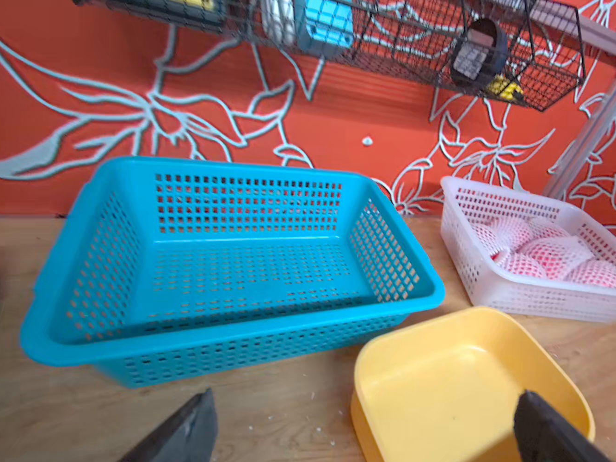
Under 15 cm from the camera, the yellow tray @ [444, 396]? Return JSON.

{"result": false}

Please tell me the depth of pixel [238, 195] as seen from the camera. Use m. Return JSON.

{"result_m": 0.459}

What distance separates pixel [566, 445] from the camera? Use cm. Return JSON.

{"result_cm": 6.2}

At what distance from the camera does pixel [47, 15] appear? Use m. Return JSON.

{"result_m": 0.383}

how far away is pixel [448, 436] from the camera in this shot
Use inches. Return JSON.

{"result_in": 12.0}

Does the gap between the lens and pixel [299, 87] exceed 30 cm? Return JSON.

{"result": true}

